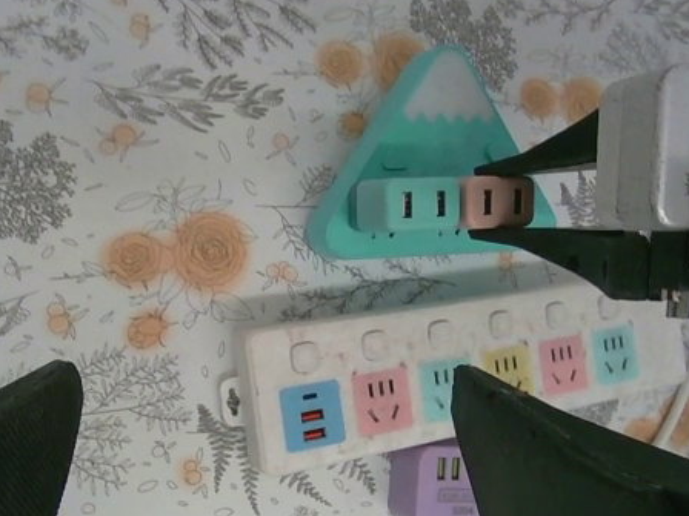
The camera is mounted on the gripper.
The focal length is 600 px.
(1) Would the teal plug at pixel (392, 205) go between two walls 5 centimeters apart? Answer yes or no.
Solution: yes
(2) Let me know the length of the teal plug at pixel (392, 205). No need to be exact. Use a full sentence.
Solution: The longest visible dimension of the teal plug at pixel (392, 205) is 5 centimeters.
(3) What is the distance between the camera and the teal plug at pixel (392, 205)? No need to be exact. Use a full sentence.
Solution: The distance between the lens and the teal plug at pixel (392, 205) is 28 centimeters.
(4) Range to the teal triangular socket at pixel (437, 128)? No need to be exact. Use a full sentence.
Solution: The distance from the camera to the teal triangular socket at pixel (437, 128) is 33 centimeters.
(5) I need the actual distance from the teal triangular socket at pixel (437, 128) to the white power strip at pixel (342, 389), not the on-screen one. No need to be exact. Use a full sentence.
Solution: The distance from the teal triangular socket at pixel (437, 128) to the white power strip at pixel (342, 389) is 15 centimeters.
